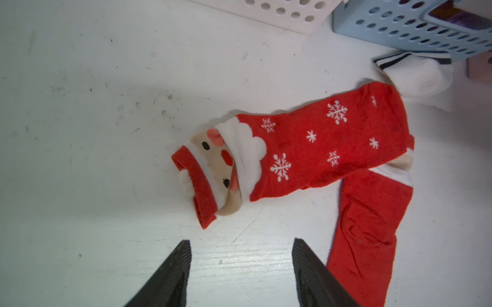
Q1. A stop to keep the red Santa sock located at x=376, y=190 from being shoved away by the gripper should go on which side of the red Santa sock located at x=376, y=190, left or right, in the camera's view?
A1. right

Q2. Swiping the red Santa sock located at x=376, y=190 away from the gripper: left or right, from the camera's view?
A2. right

